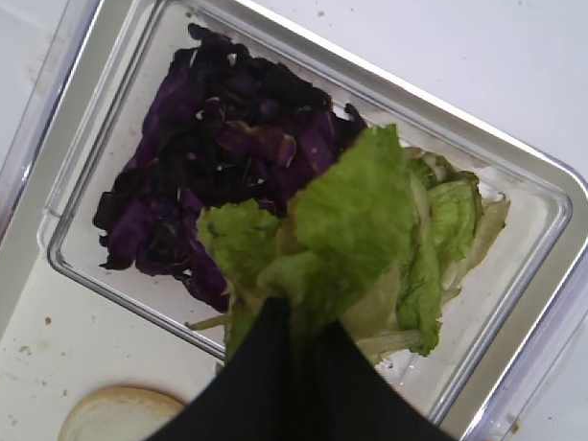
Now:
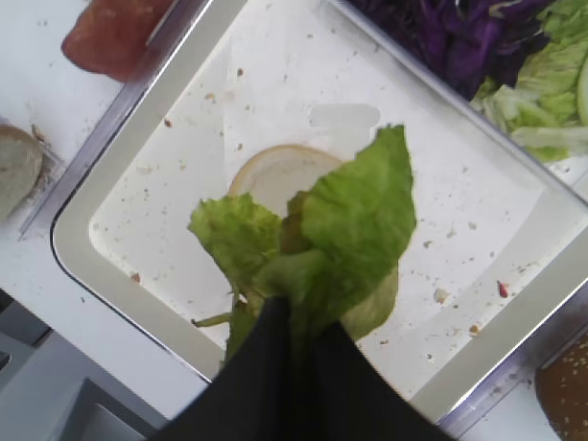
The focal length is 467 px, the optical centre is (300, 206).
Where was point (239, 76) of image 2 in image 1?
[47, 324]
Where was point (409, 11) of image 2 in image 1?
[178, 258]
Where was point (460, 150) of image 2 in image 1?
hidden
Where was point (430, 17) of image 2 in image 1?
[202, 257]
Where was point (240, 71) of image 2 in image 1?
[48, 319]
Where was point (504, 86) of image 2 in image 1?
hidden
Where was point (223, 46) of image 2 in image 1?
[26, 299]
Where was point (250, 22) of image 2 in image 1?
[47, 272]
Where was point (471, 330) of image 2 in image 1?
out of view
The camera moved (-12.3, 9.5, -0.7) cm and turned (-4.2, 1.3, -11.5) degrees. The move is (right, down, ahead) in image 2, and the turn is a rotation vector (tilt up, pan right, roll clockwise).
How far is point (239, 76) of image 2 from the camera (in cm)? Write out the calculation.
Match in image 1: (47, 324)
Lens distortion: small
With the camera's turn undone = (47, 324) rotated by (4.2, -1.3, 11.5) degrees = (21, 236)
Shift in x = 21 − 239 = -218 px
Pixels from centre = 21 − 300 = -279 px
Depth = (focal length × move right − pixels from centre × move ahead) ÷ shift = (467 × (-12.3) − (-279) × (-0.7)) ÷ (-218) = (-5744.1 − 195.3) ÷ (-218) = -5939.4 ÷ (-218) = 27.2 cm
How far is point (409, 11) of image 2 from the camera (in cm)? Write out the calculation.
Match in image 1: (178, 258)
Lens distortion: small
With the camera's turn undone = (178, 258) rotated by (4.2, -1.3, 11.5) degrees = (163, 198)
Shift in x = 163 − 409 = -246 px
Pixels from centre = 163 − 300 = -137 px
Depth = (focal length × move right − pixels from centre × move ahead) ÷ shift = (467 × (-12.3) − (-137) × (-0.7)) ÷ (-246) = (-5744.1 − 95.9) ÷ (-246) = -5840 ÷ (-246) = 23.7 cm
